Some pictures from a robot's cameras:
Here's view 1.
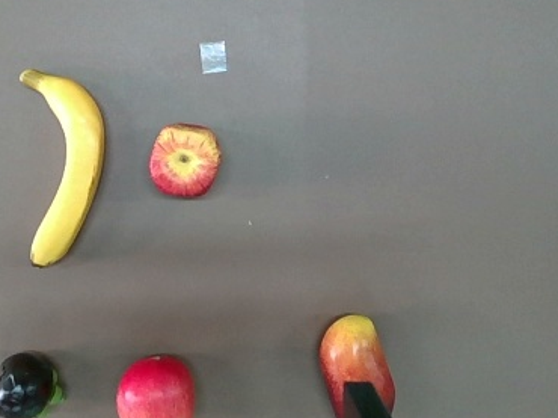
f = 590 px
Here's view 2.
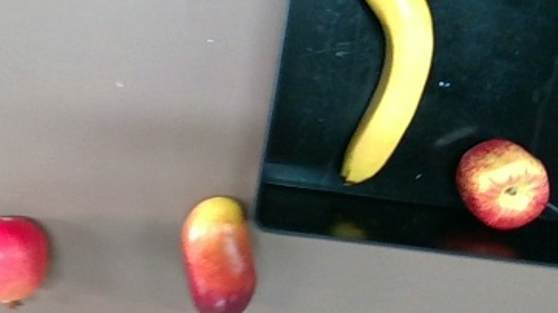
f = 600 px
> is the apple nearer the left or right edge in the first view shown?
left
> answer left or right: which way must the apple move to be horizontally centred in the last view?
left
